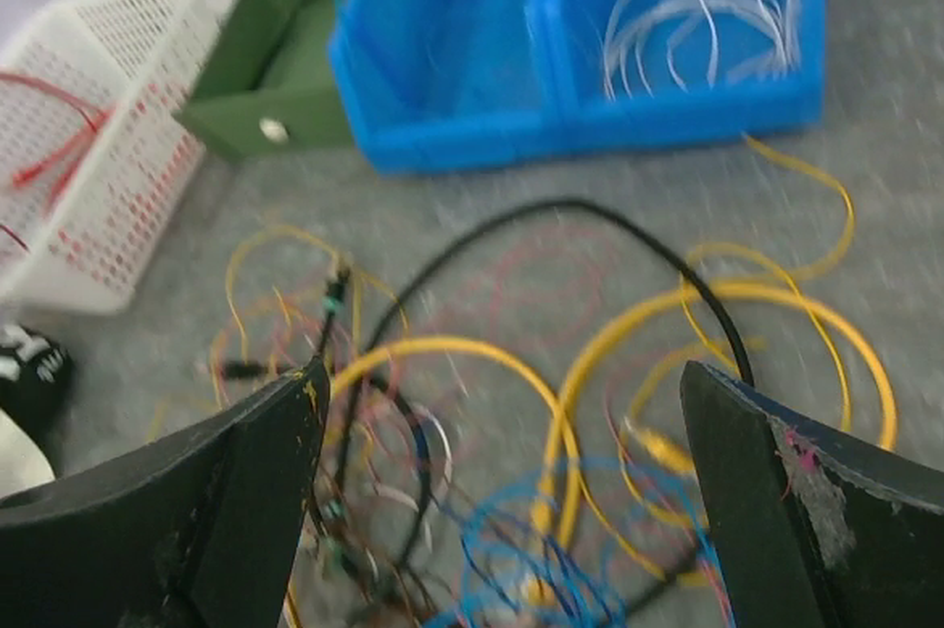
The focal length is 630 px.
Prompt: How much distance separates the camera from the green box at pixel [266, 97]? Round it. Reply in plain English.
Response: The depth at the green box at pixel [266, 97] is 50 centimeters.

Prompt: How far do the fingertips need to slide left or right to match up with the green box at pixel [266, 97]? Round it. Reply in plain English.
Response: Relative to the jaws, the side-to-side position of the green box at pixel [266, 97] is 19 centimeters to the left.

